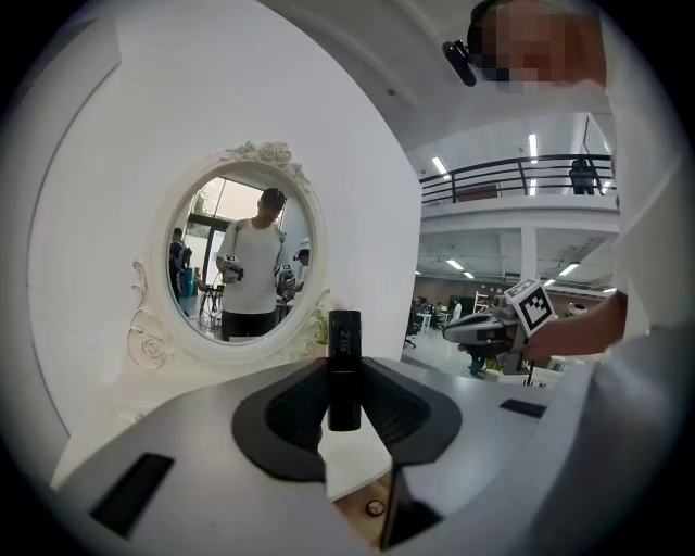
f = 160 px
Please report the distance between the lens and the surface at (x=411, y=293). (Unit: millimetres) approximately 1191 mm
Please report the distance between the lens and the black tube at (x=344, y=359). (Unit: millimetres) approximately 101 mm
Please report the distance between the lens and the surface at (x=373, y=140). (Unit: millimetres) approximately 814 mm
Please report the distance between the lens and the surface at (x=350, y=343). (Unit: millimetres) approximately 104 mm
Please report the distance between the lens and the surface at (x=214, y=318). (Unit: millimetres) approximately 431 mm
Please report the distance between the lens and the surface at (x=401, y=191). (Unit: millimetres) approximately 1046 mm
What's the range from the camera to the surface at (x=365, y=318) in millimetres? approximately 804 mm
